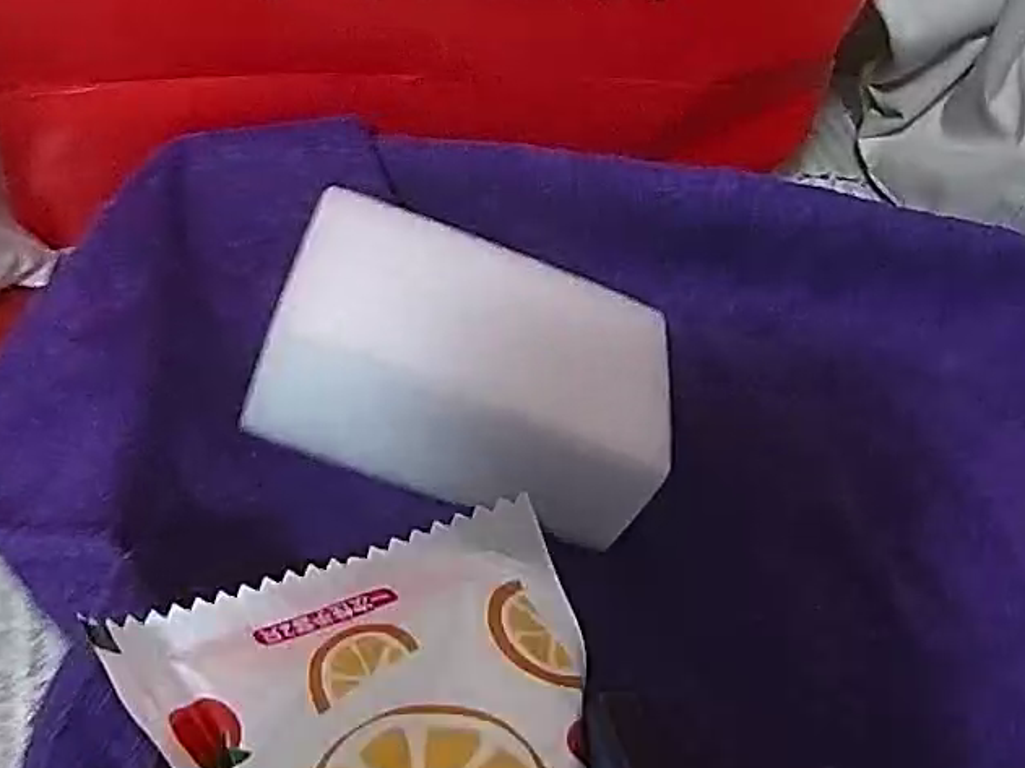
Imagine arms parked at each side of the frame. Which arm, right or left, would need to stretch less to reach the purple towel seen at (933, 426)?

right

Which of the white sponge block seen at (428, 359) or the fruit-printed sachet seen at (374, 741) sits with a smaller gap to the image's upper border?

the white sponge block

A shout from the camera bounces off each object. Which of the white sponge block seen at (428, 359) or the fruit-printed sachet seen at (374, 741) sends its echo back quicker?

the fruit-printed sachet

